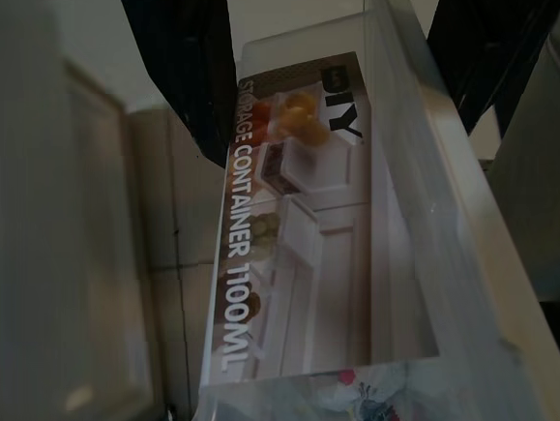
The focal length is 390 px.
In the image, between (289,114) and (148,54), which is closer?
(148,54)

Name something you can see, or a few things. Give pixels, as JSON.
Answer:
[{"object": "clear plastic storage container", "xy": [310, 250]}]

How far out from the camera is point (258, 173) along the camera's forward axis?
90 millimetres

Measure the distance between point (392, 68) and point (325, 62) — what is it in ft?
0.11

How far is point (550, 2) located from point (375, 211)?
4.8cm

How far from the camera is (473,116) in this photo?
86 millimetres

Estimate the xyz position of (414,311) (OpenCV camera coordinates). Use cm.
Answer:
(2.7, 2.0, 7.8)

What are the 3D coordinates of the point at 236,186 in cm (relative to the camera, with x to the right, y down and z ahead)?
(-1.0, -0.6, 8.9)

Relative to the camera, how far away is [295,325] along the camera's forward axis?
76mm

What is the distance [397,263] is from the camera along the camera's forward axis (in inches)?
3.27

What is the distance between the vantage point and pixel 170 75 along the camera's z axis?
7.4cm

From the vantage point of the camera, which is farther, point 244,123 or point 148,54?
point 244,123

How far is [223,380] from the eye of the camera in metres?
0.07

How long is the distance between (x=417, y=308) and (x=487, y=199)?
2.7 centimetres

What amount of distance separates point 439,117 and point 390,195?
2.4cm

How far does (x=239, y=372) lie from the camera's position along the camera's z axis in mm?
72

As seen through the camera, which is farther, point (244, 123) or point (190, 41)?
point (244, 123)

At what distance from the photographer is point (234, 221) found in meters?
0.09
